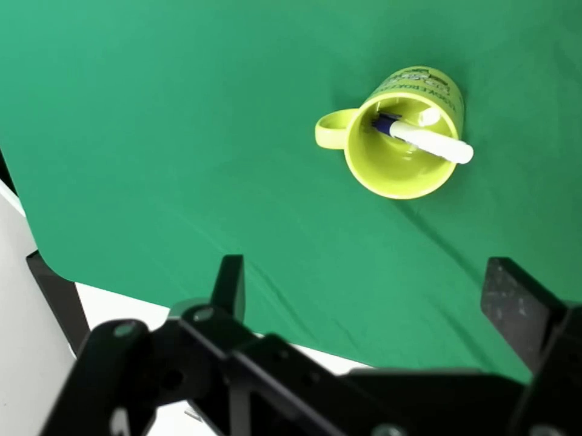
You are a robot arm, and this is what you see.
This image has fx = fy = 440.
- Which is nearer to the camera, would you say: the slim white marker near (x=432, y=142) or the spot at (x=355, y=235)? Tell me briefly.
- The slim white marker near (x=432, y=142), by the look of it.
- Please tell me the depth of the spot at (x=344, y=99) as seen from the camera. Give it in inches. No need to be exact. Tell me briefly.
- Roughly 17 inches.
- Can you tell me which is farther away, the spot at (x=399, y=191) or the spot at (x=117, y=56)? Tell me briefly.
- The spot at (x=117, y=56), by depth.
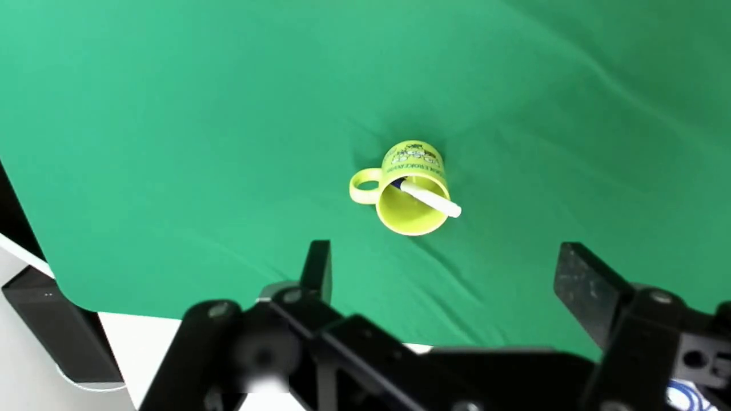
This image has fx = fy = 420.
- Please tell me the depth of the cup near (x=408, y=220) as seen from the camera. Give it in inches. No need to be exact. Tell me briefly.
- Roughly 21 inches.
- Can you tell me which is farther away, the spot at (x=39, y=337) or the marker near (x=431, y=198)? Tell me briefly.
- The spot at (x=39, y=337), by depth.
